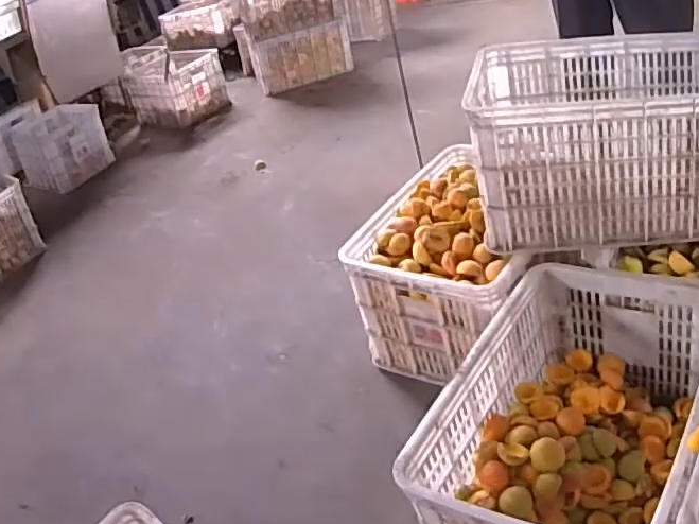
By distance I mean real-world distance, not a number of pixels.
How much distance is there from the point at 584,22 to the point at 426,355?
2.873ft

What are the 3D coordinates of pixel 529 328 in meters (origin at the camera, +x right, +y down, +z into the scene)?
(0.314, 0.119, 1.115)

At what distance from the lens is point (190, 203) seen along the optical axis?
7.970 ft

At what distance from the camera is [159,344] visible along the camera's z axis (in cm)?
174.7

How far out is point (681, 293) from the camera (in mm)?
962

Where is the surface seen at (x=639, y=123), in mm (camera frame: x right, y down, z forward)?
(465, -225, 964)

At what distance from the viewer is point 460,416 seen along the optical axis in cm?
95.7

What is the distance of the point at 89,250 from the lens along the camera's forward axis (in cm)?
232.1

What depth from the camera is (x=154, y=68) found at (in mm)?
3453

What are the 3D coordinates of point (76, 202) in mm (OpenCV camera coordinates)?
(-1272, -226, 2785)

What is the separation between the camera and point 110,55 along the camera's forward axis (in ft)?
11.046

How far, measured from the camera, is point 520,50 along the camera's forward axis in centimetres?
125.5

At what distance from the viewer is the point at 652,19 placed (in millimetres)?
1323
